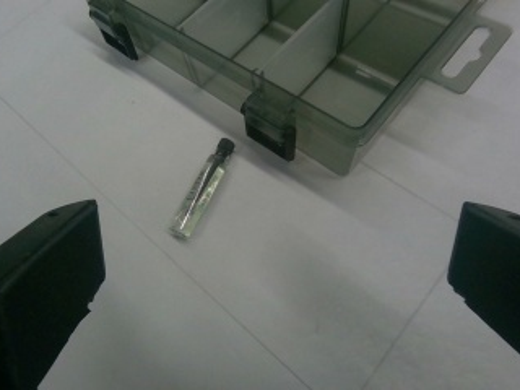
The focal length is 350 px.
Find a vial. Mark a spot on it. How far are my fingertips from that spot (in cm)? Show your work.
Where the fingertips would meet: at (269, 215), depth ≈ 11.2 cm
Vial: at (200, 190), depth ≈ 17.1 cm
Ahead = object depth - fingertip depth = 17.1 - 11.2 = 5.9 cm
Right of the fingertips ≈ -2.8 cm
Down from the fingertips ≈ -0.8 cm
Straight-line distance = sqrt(ahead^2 + right^2 + down^2) = sqrt(5.9^2 + (-2.8)^2 + (-0.8)^2) = 6.6 cm
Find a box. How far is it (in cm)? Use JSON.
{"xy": [286, 49], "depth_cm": 14.9}
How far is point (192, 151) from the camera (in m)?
0.18
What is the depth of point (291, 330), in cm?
14.2
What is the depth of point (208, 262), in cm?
15.8
